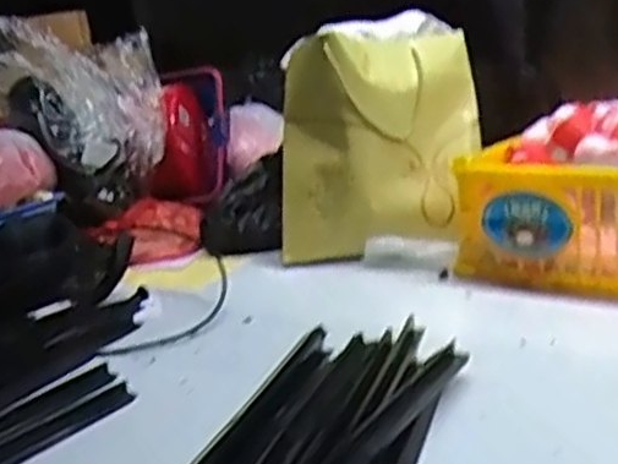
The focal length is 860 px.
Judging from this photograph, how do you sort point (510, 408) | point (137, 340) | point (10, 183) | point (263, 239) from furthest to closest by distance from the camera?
1. point (263, 239)
2. point (10, 183)
3. point (137, 340)
4. point (510, 408)

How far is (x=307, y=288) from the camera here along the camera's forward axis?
3.473ft

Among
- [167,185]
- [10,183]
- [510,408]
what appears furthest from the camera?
[167,185]

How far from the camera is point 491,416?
71.0 cm

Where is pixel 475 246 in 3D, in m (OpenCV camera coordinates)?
(0.203, 0.018, 1.060)

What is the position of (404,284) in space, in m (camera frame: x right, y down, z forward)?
(0.116, 0.064, 1.048)

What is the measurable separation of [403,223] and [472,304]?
213mm

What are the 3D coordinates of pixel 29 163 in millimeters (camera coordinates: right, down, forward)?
(-380, -93, 1147)

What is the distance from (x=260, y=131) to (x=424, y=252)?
0.536 meters

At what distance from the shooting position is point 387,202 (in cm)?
116.0

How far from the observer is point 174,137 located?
4.591 feet

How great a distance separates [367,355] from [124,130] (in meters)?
0.655

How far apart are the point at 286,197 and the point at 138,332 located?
31.7 centimetres

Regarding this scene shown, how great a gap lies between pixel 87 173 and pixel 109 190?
0.058m

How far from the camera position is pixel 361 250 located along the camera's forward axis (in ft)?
3.858

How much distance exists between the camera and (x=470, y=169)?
1.053 metres

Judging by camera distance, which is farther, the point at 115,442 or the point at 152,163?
the point at 152,163

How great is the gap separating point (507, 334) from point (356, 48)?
48.6 centimetres

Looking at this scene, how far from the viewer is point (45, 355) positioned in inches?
34.20

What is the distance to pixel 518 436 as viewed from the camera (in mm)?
678

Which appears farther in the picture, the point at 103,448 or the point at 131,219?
the point at 131,219

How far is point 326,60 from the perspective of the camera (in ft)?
3.734
